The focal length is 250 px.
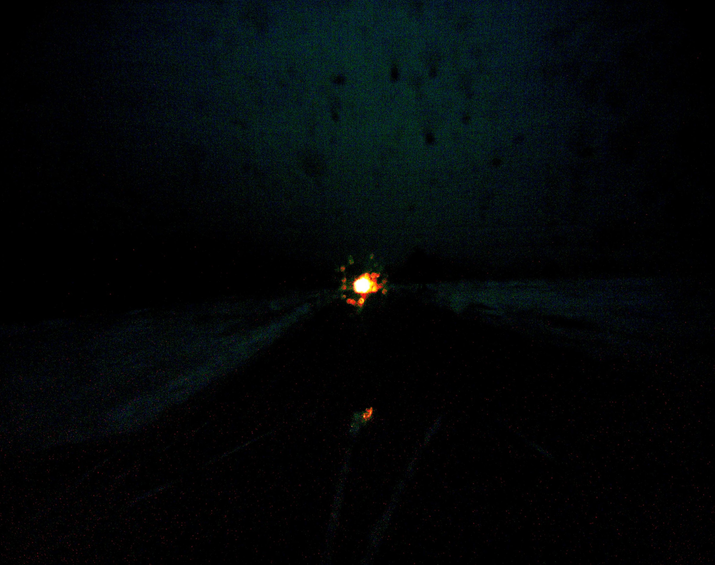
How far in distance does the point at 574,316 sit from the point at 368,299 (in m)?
16.8

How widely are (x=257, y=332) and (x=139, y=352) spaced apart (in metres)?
3.87

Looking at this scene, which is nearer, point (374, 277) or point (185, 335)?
point (185, 335)

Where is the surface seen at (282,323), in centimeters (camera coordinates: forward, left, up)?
(1257, 384, -190)

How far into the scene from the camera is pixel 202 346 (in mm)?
9341

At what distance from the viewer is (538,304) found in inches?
616

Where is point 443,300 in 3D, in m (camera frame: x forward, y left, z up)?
(23.39, -7.86, -1.37)

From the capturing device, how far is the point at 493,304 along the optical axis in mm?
16963

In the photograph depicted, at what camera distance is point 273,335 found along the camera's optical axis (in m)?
9.84

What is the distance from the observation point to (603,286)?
24115mm

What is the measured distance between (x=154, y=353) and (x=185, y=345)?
1081 millimetres

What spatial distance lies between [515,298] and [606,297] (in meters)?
5.19

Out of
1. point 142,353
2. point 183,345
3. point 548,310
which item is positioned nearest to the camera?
point 142,353

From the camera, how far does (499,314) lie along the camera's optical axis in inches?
486

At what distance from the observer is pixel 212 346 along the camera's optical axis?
366 inches

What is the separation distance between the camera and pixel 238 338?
406 inches

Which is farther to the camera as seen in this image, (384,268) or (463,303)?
(384,268)

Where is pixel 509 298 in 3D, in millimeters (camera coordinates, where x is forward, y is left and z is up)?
(20664, -12424, -1044)

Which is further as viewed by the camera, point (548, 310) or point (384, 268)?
point (384, 268)

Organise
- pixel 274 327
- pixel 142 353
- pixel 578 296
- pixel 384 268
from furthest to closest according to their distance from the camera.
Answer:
pixel 384 268
pixel 578 296
pixel 274 327
pixel 142 353

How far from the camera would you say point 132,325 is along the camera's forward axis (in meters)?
17.8

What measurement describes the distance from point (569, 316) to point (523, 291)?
18177 millimetres

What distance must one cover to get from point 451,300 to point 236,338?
60.0 feet
